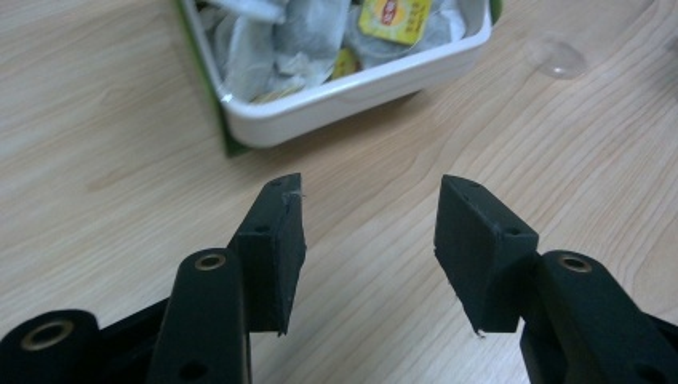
What's the distance from my viewpoint to the spot at pixel [119, 184]? Answer: 185 mm
Distance from camera: which is greater, the spot at pixel [271, 132] or the spot at pixel [597, 157]? Answer: The spot at pixel [597, 157]
What is the depth value of the spot at pixel [533, 135]? Answer: 220 mm
Give me the depth of the spot at pixel [168, 205]. Answer: 181 mm
Checking: how far is the spot at pixel [194, 210] from my camera right now? Answer: 180 mm
How far does the spot at pixel [608, 28] lie from the point of view of this shot? Answer: 287 mm
how far between the spot at pixel [194, 210] and the spot at pixel [119, 184] Answer: 45 mm
